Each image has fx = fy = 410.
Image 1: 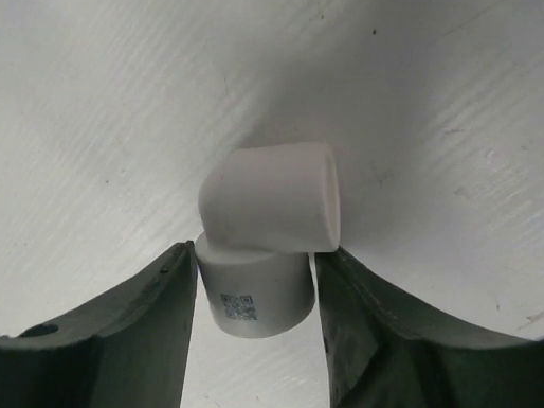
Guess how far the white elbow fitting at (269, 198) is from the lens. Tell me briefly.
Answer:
About 4.6 in.
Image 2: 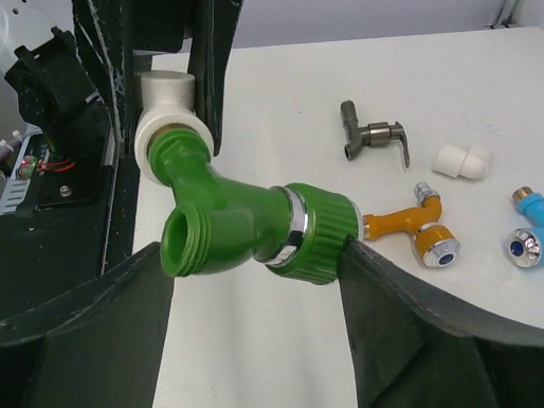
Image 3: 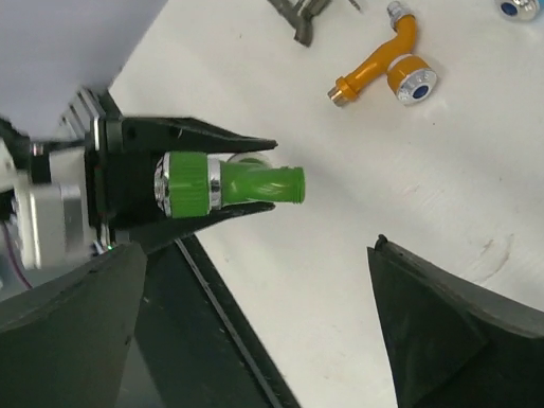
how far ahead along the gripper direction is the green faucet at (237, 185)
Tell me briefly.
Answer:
Roughly 2.7 in ahead of the tips.
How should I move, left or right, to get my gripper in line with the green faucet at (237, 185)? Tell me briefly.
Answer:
Looks like left.
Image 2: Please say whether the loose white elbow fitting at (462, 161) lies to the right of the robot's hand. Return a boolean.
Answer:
true
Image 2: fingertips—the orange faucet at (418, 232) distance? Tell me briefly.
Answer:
Approximately 12.4 in.
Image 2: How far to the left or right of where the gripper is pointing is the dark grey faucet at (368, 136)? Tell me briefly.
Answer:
Close to 5.5 in to the right.
